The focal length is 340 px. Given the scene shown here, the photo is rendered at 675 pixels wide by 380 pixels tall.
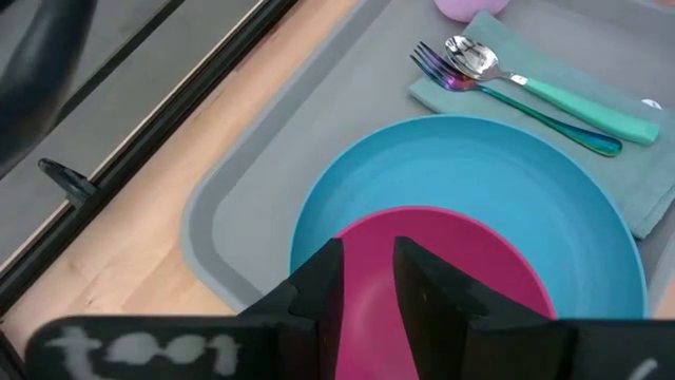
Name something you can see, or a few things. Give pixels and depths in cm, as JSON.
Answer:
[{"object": "fork", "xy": [541, 117], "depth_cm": 31.3}, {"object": "pale teal napkin", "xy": [601, 173], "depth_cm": 28.8}]

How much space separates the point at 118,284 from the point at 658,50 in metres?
0.566

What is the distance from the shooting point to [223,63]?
39.0 centimetres

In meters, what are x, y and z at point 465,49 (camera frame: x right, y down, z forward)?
(0.128, -0.147, 0.345)

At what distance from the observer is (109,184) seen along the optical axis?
0.350 m

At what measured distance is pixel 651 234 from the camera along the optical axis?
0.268 meters

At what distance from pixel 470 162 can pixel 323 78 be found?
178 millimetres

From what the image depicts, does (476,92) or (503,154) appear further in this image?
(476,92)

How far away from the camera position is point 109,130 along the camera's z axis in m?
1.453

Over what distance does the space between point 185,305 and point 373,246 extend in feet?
0.627

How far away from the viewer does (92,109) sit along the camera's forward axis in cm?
151.3

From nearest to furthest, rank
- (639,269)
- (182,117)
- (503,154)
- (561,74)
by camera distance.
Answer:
(639,269), (503,154), (561,74), (182,117)

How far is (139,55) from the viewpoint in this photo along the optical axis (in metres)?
1.579

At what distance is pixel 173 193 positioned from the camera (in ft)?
1.151

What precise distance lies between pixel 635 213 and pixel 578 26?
202 millimetres

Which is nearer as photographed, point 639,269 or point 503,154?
point 639,269

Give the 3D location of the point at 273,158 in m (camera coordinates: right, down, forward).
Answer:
(-0.067, -0.035, 0.347)

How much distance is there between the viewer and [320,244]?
0.965 ft
